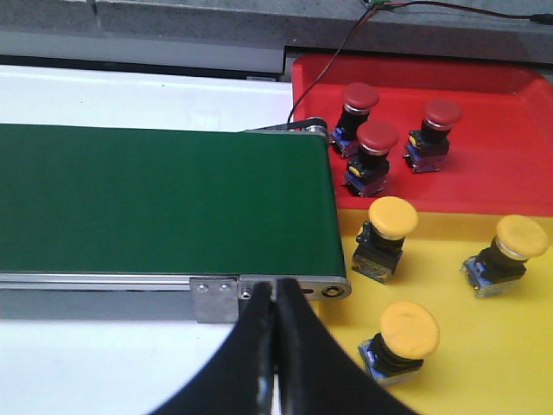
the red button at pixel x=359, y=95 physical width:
3.6 cm.
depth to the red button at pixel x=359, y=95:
42.5 cm.
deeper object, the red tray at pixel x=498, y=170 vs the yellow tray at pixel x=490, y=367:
The red tray.
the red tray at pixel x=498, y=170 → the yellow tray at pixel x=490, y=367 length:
22.8 cm.
